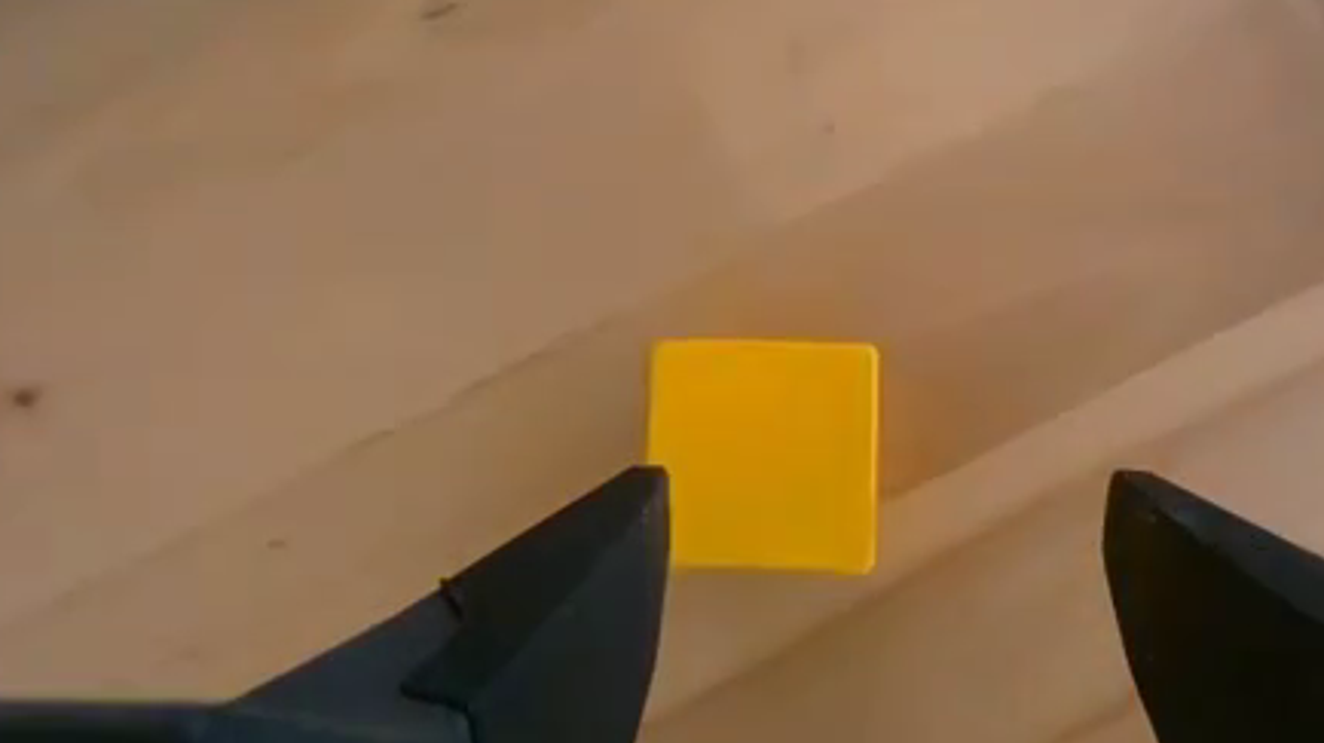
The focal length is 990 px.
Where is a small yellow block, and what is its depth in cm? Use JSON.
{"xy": [762, 405], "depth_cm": 13.7}
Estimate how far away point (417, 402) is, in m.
0.163
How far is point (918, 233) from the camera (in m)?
0.166
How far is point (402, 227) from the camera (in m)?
0.165
